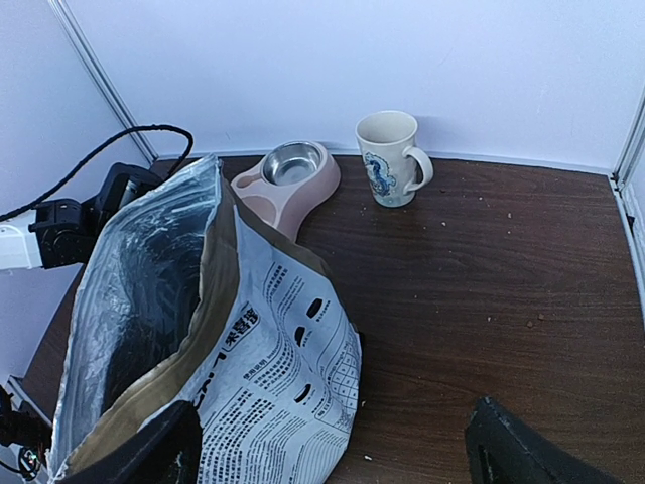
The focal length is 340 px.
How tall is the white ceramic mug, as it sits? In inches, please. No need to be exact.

5

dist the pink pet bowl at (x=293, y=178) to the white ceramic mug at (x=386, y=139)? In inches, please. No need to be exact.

8

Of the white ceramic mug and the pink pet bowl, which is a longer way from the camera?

pink pet bowl

